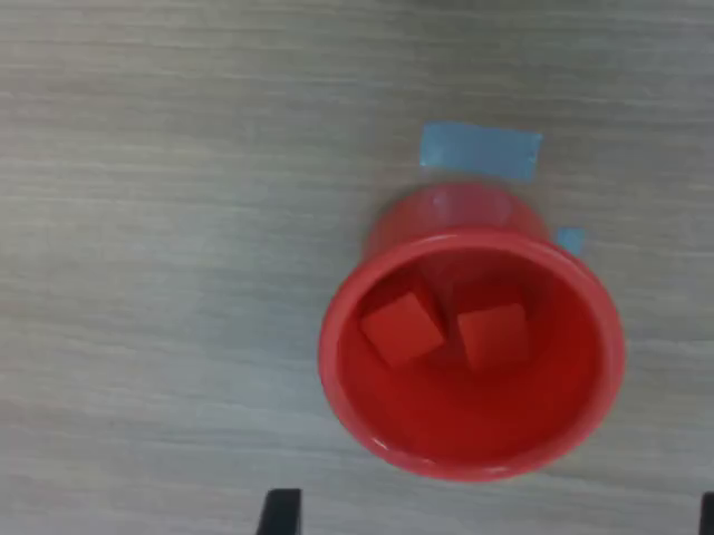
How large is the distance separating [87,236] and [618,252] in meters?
0.218

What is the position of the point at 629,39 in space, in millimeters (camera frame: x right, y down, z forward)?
(95, -80, 238)

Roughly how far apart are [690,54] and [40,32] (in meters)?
0.232

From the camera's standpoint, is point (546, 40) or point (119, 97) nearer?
point (546, 40)

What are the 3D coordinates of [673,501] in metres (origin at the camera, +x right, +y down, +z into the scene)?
(0.150, 0.110, 0.326)

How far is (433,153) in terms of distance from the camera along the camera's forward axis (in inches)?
10.28

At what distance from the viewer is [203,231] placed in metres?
0.284

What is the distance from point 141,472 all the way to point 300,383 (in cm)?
10.2

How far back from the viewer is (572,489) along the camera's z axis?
1.078ft

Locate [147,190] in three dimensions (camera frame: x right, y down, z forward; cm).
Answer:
(-8.4, -3.2, 27.8)

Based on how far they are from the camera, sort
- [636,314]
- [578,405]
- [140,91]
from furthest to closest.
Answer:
[636,314]
[140,91]
[578,405]

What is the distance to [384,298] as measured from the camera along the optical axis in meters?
0.264

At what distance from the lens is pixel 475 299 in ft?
0.873

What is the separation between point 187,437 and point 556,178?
0.210 metres

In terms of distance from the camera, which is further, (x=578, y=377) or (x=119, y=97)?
(x=119, y=97)

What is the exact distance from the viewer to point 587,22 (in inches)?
9.32

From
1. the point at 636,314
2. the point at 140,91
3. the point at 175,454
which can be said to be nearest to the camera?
the point at 140,91

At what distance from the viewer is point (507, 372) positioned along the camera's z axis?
0.268m

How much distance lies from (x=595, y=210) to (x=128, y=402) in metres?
0.227

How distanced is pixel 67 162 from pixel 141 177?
1.17 inches

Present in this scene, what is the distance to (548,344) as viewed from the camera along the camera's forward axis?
10.10 inches

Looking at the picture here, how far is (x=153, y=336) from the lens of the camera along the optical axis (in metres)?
0.309

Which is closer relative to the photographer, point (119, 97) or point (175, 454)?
point (119, 97)
